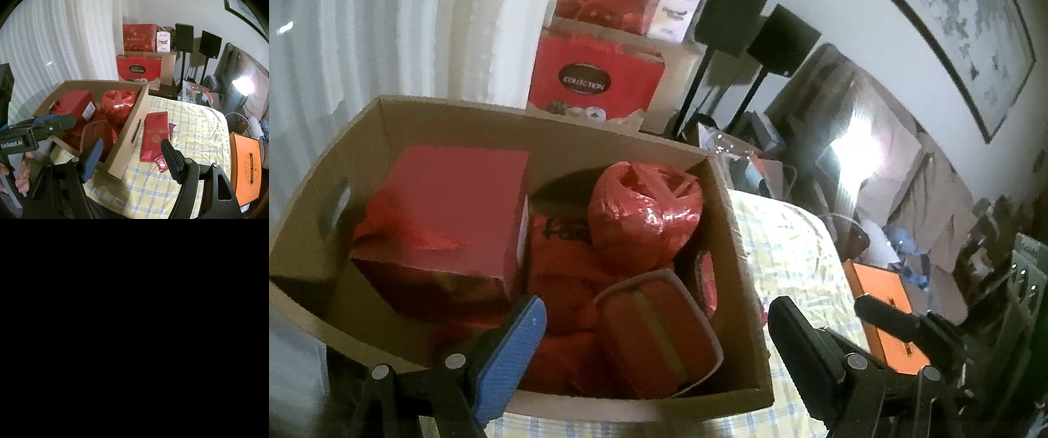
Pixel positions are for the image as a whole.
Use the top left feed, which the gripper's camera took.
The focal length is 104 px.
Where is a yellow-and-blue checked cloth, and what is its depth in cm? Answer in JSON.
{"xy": [193, 121], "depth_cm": 31.5}
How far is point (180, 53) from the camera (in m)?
0.835
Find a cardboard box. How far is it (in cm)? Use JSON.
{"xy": [129, 128], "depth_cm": 18.9}
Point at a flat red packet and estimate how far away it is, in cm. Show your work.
Position in the image: (155, 135)
Opposite edges: (142, 135), (169, 138)
Size in pixels = √((169 - 142)² + (138 - 135)²) = 27 px
Physical size ≈ 7.7 cm
Distance from the camera = focal length × physical size / size in pixels = 104 × 7.7 / 27 = 29.7 cm
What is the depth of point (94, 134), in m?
0.207
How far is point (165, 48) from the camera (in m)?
0.608
